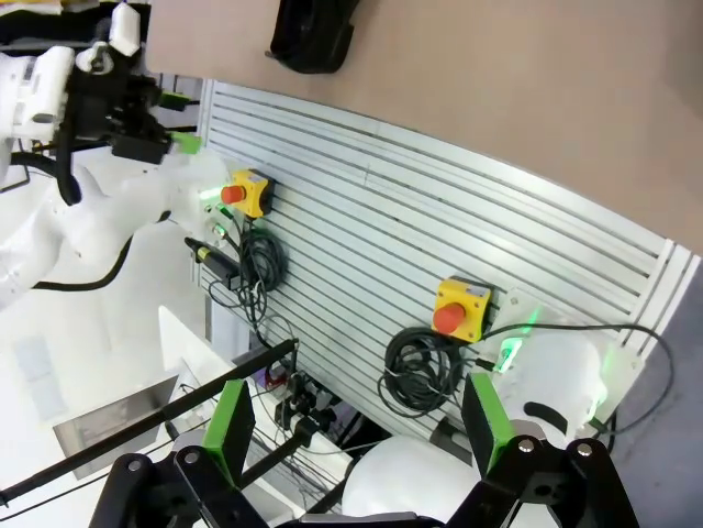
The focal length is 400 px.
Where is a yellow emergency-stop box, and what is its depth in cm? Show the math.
Location: (462, 301)
Opposite edges: (454, 337), (467, 279)
Size in the image = √((467 - 454)² + (337 - 279)²) = 59 px
True size ≈ 8.9 cm
Depth = focal length × true size / size in the image = 400 × 8.9 / 59 = 60.3 cm
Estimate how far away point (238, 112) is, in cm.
82.3
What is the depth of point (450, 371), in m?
0.645
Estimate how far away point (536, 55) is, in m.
0.339
